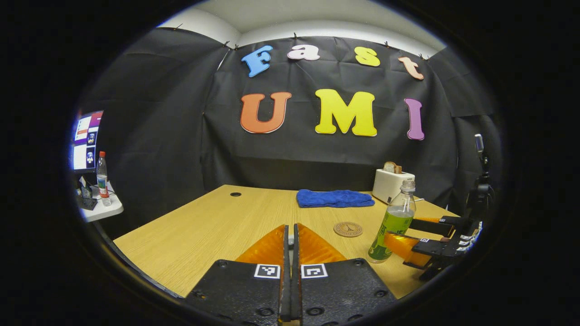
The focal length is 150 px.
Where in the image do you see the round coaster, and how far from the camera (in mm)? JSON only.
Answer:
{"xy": [348, 229], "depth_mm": 361}

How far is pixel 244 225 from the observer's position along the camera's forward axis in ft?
1.234

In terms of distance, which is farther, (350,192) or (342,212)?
(350,192)

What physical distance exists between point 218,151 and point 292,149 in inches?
18.42

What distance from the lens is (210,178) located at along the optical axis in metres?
0.823

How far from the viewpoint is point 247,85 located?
0.811m

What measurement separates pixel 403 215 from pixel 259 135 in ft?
2.527

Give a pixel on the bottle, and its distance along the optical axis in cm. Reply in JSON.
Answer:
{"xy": [394, 224], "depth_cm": 17.4}

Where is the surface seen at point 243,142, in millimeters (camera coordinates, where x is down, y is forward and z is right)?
(-158, 790, -275)

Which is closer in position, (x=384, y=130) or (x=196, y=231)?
(x=196, y=231)

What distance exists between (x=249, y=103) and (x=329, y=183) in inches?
28.45

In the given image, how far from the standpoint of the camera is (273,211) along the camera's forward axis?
1.619ft

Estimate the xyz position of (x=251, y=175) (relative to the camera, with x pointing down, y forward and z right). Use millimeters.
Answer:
(57, 791, -220)

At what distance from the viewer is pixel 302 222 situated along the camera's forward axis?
417mm

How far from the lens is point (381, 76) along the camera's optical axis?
0.632 meters

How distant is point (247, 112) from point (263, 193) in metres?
0.547

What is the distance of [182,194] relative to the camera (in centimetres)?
66.5

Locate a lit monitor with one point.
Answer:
(86, 140)

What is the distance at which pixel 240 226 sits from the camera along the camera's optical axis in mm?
368

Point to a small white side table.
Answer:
(102, 210)

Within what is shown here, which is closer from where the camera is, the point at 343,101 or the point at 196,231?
the point at 196,231
